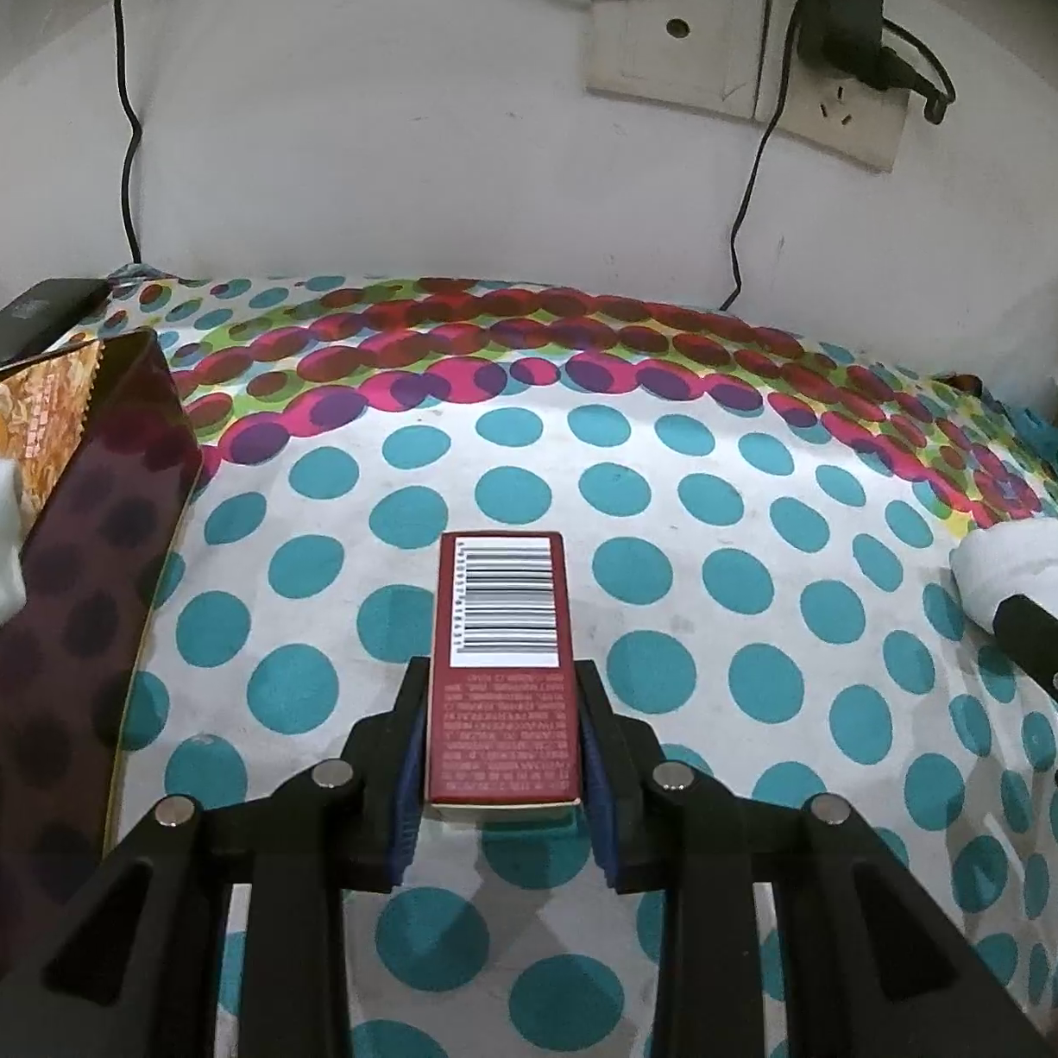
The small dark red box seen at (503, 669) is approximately 0.027 m in width.
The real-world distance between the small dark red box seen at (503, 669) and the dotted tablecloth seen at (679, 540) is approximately 0.086 m.
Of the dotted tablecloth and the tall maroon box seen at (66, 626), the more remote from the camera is the dotted tablecloth.
